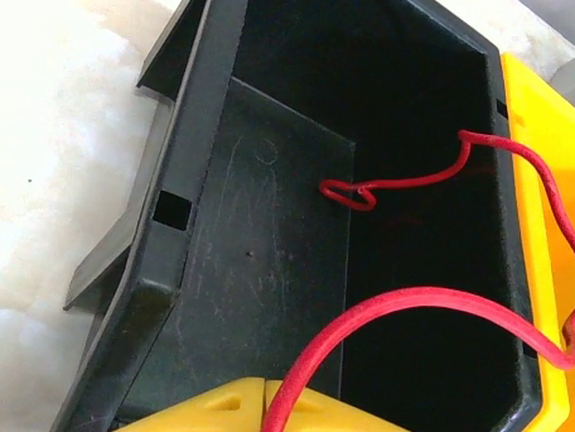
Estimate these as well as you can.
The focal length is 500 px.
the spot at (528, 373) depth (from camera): 14.1 cm
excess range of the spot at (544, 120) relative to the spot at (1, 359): 8.8 cm
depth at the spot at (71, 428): 9.6 cm
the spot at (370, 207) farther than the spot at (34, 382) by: 8.4 cm
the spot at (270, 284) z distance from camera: 19.4 cm
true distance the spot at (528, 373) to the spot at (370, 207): 9.9 cm
